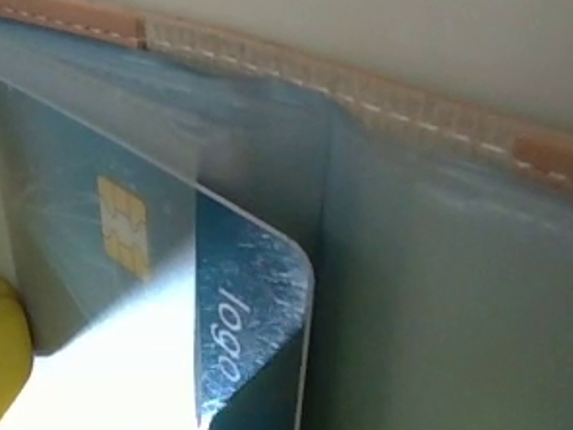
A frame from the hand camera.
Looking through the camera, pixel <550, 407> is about 72 millimetres away.
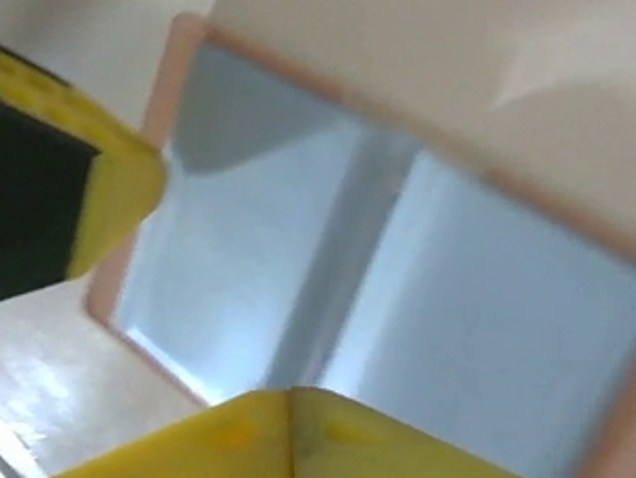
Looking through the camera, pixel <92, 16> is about 261 millimetres away.
